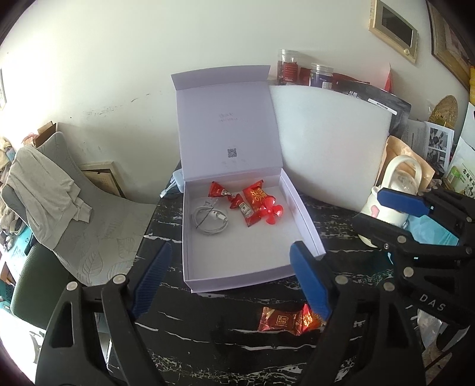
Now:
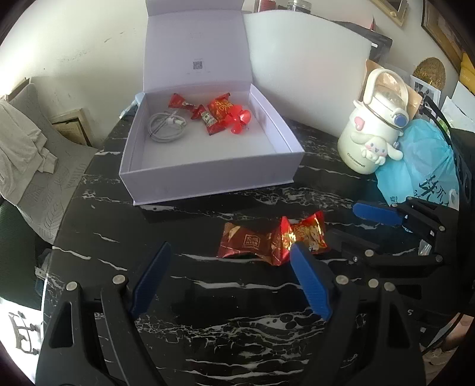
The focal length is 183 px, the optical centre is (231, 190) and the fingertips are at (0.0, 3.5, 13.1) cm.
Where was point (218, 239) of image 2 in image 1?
[258, 318]
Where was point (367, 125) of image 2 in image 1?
[381, 213]
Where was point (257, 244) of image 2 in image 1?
[285, 322]
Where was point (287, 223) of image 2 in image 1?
[307, 309]
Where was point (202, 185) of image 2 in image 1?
[247, 281]
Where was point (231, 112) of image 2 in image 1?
[265, 203]
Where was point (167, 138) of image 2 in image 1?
[212, 231]
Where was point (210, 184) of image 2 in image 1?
[252, 280]
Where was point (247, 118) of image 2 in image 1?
[280, 212]
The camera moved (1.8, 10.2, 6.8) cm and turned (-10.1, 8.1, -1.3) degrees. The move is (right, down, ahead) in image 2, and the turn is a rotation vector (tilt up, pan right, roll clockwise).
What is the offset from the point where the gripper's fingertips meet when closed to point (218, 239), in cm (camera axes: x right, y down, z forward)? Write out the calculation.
Same point in image 1: (258, 318)
Lens distortion: too large to triangulate
Depth ~ 19.9 cm
Right of the camera ~ -1.4 cm
Down from the camera ~ 5.5 cm
From the fingertips = (right, down, depth) - fingertips = (-1.4, 5.5, 19.9) - (0.0, 3.5, 13.1) = (-1.4, 2.0, 6.8) cm
Would closing now pinch that exact spot? no
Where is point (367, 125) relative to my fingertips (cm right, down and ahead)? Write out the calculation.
Same point in image 1: (381, 213)
Lens distortion: too large to triangulate
Depth ~ 21.1 cm
Right of the camera ~ 21.1 cm
Down from the camera ~ -10.1 cm
From the fingertips = (right, down, depth) - fingertips = (21.1, -10.1, 21.1) - (0.0, 3.5, 13.1) = (21.1, -13.6, 8.0) cm
Would closing now pinch that exact spot? no
